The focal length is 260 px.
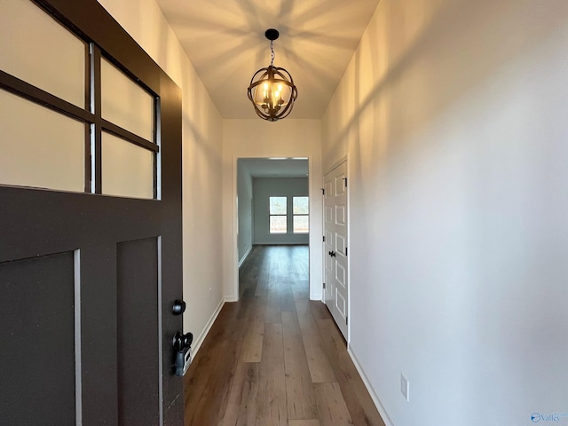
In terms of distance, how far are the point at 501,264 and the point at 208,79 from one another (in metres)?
3.03

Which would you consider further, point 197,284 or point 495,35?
point 197,284

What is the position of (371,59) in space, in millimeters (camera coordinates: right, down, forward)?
(672, -1183, 2035)

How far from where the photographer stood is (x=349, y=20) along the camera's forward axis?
2.02m

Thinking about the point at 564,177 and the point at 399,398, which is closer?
the point at 564,177

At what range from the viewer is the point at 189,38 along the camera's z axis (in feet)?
7.30

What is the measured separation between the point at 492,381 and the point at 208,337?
8.81 feet

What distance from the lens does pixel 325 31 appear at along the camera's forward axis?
2135 millimetres

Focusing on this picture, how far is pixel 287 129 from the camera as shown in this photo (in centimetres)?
414

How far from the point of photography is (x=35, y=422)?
0.51 metres

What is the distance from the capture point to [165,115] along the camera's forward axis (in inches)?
40.5

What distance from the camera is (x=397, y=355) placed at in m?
1.63

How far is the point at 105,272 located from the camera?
26.8 inches

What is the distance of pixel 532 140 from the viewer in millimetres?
771

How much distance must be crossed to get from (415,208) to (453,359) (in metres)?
0.72

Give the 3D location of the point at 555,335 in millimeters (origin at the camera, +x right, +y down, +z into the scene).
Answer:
(741, 336, 724)

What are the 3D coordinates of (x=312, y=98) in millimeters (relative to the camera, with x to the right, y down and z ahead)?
(371, -1478, 3404)

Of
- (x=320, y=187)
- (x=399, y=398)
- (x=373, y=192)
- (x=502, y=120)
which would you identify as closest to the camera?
(x=502, y=120)

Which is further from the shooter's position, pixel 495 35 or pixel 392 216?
pixel 392 216

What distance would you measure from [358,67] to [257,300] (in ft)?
11.2

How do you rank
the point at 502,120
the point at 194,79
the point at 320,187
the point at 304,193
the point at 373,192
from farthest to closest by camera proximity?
the point at 304,193
the point at 320,187
the point at 194,79
the point at 373,192
the point at 502,120

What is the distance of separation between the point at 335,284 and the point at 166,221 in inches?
107

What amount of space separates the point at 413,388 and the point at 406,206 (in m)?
1.00
